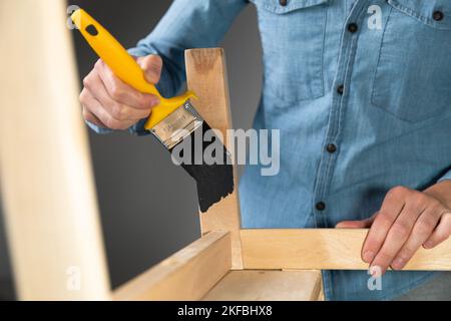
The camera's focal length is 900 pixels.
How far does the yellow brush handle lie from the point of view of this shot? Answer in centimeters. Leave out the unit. 83.9
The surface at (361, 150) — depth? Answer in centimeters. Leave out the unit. 103.6
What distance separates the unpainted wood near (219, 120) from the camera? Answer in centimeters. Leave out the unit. 91.6
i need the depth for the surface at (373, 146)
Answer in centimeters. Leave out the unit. 104.0
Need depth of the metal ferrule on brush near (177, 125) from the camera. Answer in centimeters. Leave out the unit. 89.1
